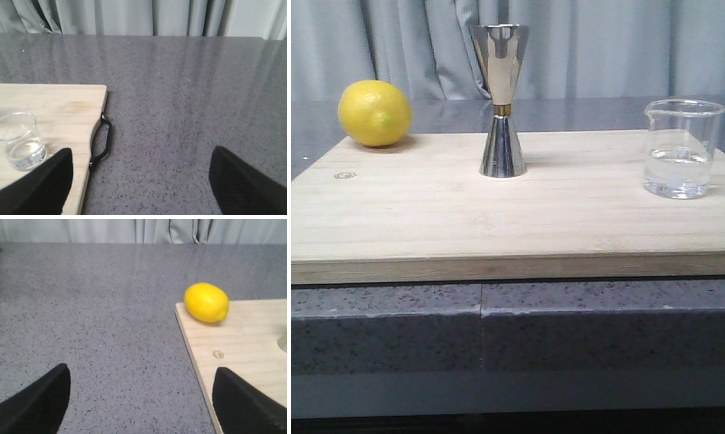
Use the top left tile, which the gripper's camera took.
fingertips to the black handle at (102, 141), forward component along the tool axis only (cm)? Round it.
20 centimetres
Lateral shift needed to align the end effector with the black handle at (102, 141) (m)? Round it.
Left 0.06 metres
